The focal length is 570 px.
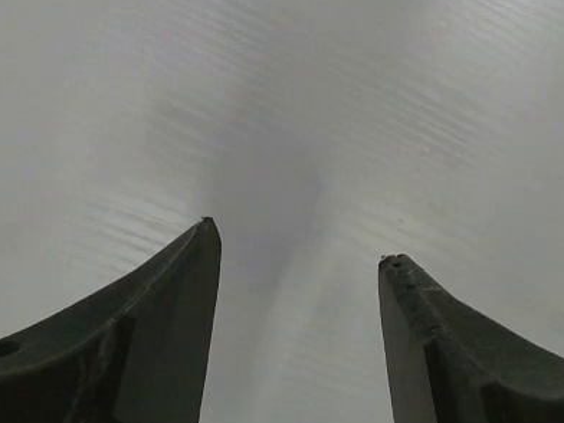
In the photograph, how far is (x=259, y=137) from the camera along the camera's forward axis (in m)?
0.199

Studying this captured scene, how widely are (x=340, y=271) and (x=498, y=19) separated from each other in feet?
0.352

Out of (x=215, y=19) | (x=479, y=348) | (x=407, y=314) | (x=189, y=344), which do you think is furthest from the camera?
(x=215, y=19)

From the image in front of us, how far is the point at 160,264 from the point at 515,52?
150 mm

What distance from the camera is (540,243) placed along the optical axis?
0.699 feet

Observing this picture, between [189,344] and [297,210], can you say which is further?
[297,210]

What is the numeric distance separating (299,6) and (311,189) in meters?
0.063

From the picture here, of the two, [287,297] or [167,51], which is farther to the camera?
[287,297]

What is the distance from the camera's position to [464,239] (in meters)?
0.211

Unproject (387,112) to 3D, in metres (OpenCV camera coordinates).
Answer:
(0.038, -0.035, 0.199)

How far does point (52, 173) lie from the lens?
19.9 centimetres

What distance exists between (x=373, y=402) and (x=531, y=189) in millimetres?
105

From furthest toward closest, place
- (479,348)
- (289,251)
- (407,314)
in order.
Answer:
(289,251), (407,314), (479,348)

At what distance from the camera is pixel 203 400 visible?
222 millimetres

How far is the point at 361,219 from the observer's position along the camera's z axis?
0.208 metres

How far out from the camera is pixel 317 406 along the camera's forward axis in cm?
22.5

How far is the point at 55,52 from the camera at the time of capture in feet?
0.622

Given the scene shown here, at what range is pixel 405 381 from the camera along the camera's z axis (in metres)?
0.107

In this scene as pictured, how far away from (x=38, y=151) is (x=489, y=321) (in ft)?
0.530

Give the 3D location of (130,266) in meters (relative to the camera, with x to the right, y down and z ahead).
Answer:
(-0.055, 0.020, 0.208)

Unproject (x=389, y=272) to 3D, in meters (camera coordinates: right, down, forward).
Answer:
(0.025, 0.014, 0.131)

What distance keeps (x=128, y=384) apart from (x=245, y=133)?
0.397ft

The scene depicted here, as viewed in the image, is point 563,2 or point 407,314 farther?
point 563,2
